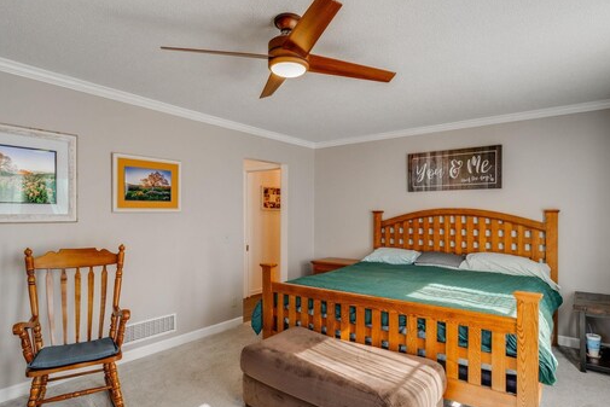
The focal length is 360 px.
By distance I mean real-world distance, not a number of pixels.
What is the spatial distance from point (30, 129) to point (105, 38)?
1080mm

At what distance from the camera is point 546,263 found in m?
3.71

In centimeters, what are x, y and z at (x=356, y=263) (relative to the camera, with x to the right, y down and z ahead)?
(63, 74, 436)

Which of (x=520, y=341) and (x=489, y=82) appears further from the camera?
(x=489, y=82)

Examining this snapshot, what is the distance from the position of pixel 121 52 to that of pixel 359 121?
2.61m

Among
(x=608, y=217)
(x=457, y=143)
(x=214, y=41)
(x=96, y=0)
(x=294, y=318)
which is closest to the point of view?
(x=96, y=0)

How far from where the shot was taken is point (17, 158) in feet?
8.98

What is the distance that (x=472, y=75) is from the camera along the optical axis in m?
2.93

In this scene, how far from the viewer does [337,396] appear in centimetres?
192

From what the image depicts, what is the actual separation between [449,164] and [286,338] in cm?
303

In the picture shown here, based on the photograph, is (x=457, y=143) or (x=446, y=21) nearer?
(x=446, y=21)

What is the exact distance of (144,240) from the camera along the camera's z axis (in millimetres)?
3510

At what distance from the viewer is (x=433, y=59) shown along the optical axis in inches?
104

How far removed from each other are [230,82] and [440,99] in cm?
198

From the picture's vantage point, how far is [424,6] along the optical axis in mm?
1981

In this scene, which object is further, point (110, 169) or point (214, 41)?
point (110, 169)

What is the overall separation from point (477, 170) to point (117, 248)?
12.8ft

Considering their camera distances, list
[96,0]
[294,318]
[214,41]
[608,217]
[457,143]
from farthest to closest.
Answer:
[457,143] > [608,217] > [294,318] > [214,41] > [96,0]

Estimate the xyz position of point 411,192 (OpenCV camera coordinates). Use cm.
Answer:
(139, -13, 472)

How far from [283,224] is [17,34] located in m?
3.50

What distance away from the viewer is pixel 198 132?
4.03 meters

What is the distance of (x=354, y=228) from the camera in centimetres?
522

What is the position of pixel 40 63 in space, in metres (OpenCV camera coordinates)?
(-1.94, -1.02, 2.73)
